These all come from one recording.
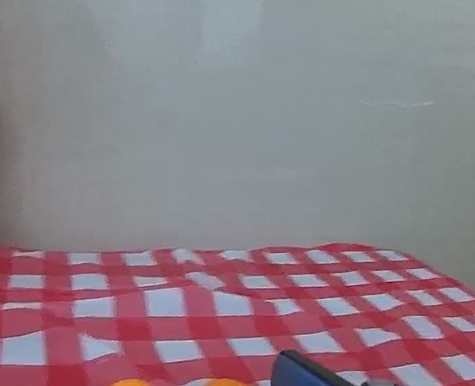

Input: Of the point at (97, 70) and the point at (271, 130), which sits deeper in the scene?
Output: point at (271, 130)
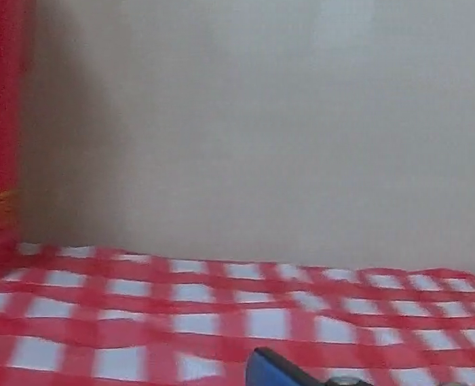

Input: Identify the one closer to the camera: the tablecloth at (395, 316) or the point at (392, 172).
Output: tablecloth at (395, 316)
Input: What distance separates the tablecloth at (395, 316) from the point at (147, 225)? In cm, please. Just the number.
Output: 27.1
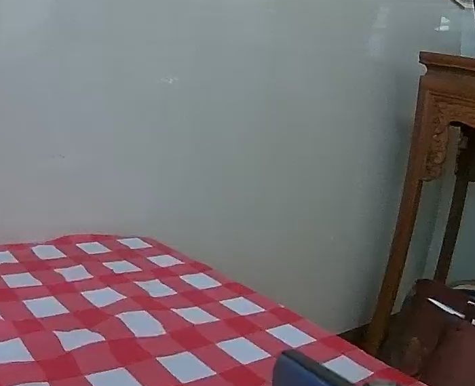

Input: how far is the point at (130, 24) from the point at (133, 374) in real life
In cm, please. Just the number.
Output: 42.1
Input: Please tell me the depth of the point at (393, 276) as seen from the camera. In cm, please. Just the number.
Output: 92.4
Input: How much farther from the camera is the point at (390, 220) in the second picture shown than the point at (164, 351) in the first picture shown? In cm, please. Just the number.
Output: 23.6
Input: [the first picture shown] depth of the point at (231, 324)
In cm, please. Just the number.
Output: 39.2
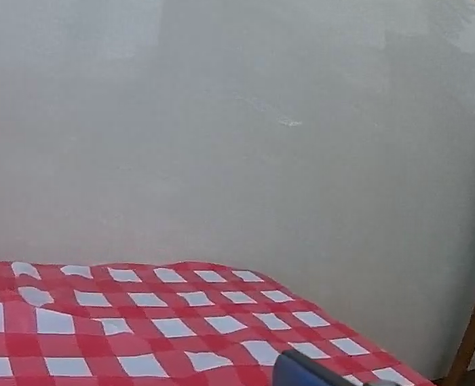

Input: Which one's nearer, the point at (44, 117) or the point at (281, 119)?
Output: point at (44, 117)
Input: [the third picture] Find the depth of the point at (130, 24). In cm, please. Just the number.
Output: 58.0
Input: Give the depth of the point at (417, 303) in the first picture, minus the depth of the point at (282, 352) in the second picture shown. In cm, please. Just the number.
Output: 11.5
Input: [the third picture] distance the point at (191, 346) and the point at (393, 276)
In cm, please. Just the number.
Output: 64.5
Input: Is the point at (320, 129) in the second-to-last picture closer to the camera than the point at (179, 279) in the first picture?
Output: nope
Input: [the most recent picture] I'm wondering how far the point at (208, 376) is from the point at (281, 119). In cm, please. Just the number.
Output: 39.0
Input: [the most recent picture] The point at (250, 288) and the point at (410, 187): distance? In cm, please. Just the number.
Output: 39.9
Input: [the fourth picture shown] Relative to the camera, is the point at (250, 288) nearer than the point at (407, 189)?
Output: yep
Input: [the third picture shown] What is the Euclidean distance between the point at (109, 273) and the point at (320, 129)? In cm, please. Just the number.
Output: 49.4
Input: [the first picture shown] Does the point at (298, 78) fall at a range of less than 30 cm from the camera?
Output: nope
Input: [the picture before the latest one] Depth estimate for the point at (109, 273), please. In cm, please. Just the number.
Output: 49.2
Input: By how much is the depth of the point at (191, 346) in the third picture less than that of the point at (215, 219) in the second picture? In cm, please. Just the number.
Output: 16.5
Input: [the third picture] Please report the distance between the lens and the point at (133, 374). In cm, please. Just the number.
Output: 32.2
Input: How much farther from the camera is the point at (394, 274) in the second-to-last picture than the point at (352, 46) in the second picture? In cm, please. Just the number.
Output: 39.9
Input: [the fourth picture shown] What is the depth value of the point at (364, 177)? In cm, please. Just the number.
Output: 77.2
